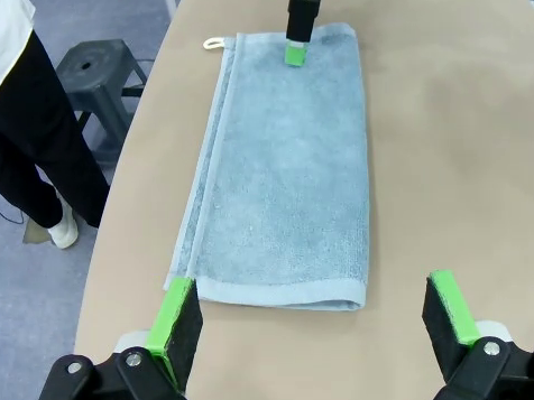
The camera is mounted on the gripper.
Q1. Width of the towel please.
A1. Around 6.9 in

